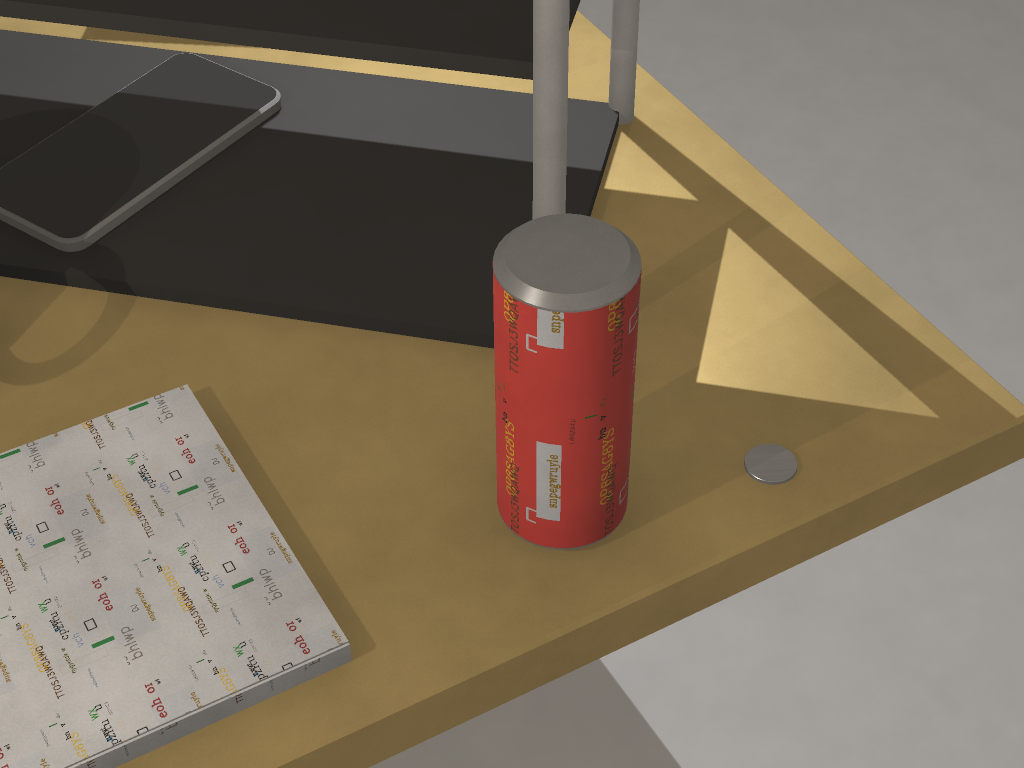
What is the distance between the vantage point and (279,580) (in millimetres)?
646

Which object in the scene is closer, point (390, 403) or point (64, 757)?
point (64, 757)

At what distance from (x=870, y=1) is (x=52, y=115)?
163.3 centimetres

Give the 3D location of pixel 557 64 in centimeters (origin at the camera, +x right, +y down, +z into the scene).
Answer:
(1.7, -12.2, 64.0)

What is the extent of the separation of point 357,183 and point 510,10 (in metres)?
0.183

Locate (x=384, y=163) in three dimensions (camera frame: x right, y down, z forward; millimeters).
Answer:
(-64, -111, 846)

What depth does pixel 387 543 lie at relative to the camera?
67.4cm

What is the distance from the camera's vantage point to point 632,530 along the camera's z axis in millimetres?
678

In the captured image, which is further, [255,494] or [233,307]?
[233,307]

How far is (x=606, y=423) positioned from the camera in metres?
0.623

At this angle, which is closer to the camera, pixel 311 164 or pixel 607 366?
pixel 607 366

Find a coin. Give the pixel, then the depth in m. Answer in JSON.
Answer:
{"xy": [770, 464], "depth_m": 0.701}

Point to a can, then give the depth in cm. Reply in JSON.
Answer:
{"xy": [564, 377], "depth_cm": 60.1}

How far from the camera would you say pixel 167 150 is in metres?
0.841

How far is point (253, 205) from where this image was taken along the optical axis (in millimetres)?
822

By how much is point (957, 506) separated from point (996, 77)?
0.763 metres

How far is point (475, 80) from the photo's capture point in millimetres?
914

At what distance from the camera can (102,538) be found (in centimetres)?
66.2

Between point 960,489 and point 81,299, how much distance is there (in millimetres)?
1075
